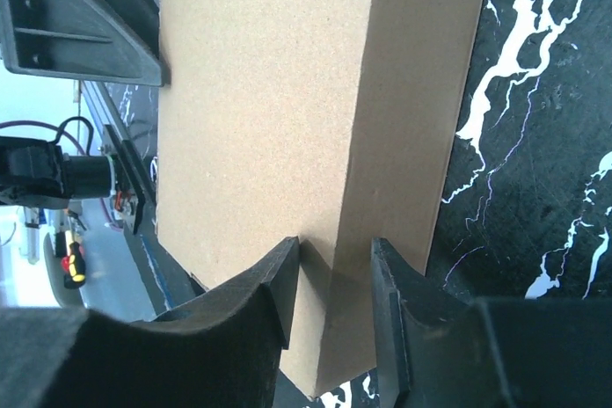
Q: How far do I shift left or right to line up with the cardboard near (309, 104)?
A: Roughly 8 mm to the left for the cardboard near (309, 104).
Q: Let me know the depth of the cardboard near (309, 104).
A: About 141 mm.
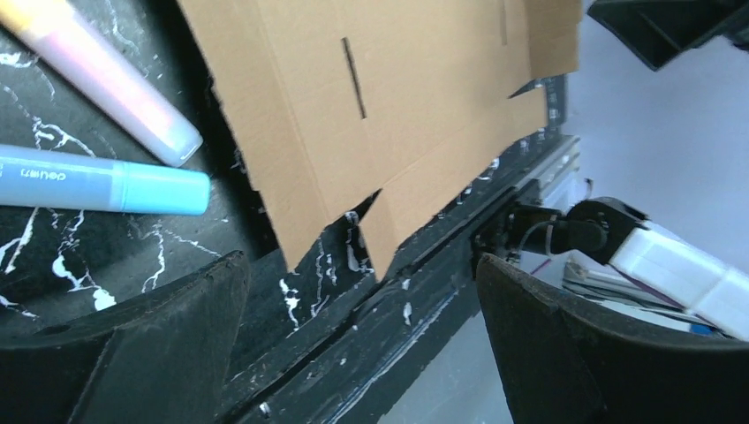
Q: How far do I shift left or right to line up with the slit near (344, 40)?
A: Roughly 14 mm to the left for the slit near (344, 40).
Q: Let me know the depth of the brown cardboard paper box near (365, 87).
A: About 295 mm.
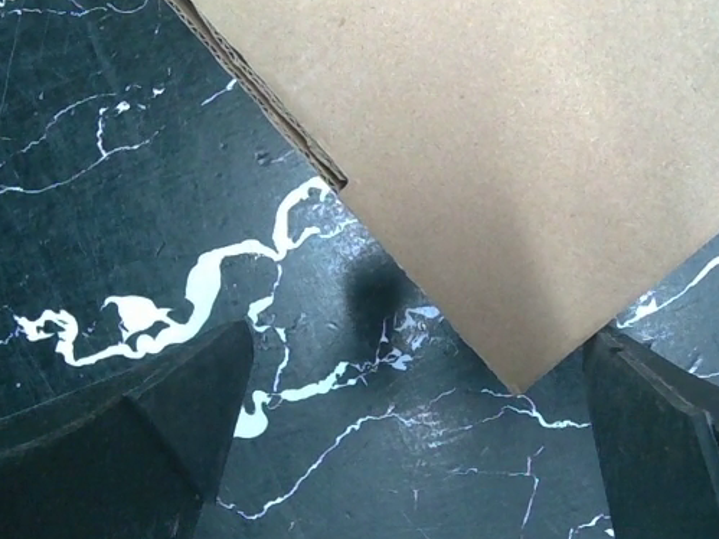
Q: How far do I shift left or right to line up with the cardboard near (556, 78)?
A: Roughly 31 mm to the right for the cardboard near (556, 78).
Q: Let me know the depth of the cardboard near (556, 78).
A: About 126 mm.
